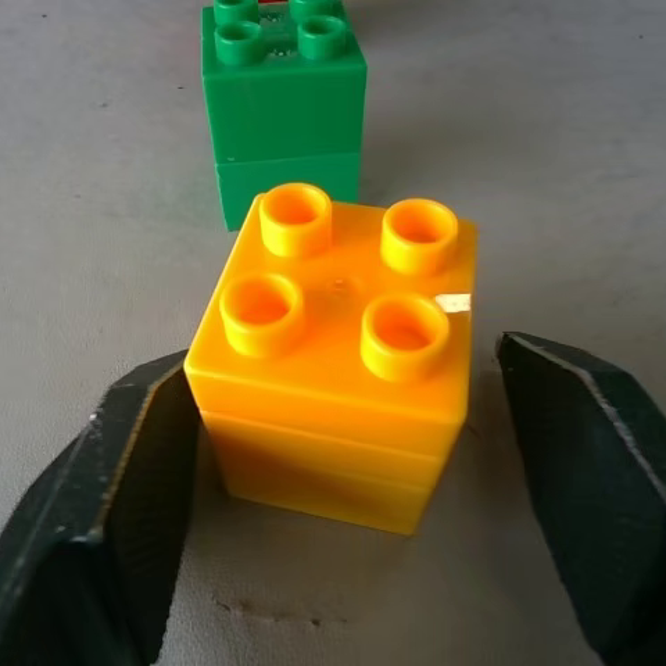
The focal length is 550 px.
Could you tell me the width of the yellow cube? (Unit: cm) No need to be exact. Answer: About 4 cm.
how long the yellow cube is? (Unit: cm) No need to be exact. Answer: It measures roughly 5 cm.
What depth does the camera see the yellow cube at? (Unit: cm) No need to be exact. Answer: It's 7 cm away.
